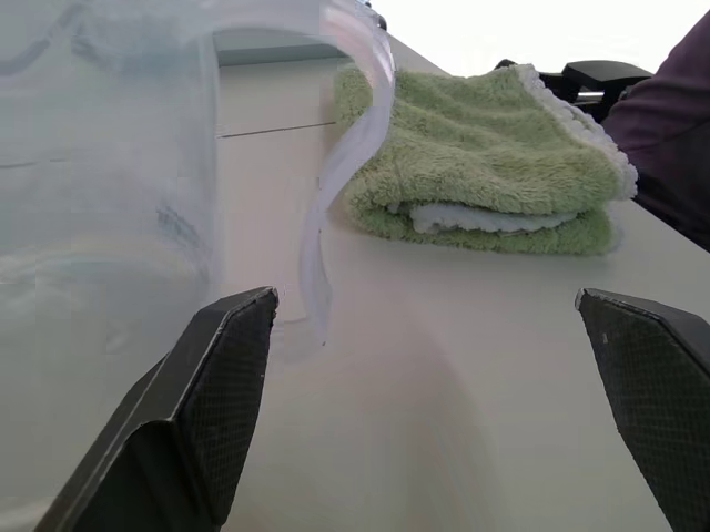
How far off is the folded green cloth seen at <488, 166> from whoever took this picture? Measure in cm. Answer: Roughly 20.0 cm.
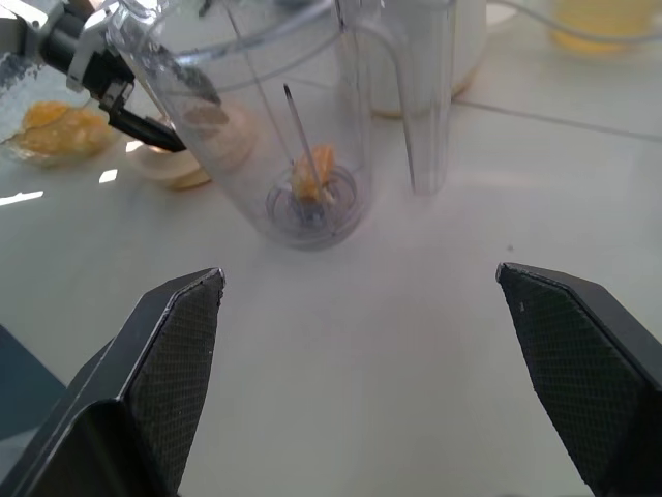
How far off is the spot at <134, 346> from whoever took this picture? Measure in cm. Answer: Roughly 6.3 cm.
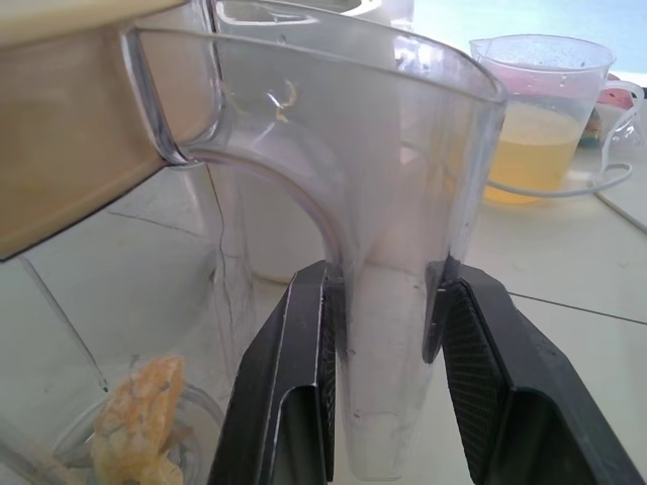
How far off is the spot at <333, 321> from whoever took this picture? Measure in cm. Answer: Roughly 7.7 cm.
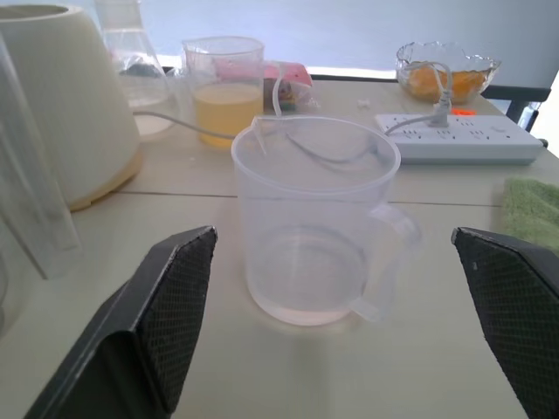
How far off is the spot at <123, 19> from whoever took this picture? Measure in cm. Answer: Roughly 38.6 cm.
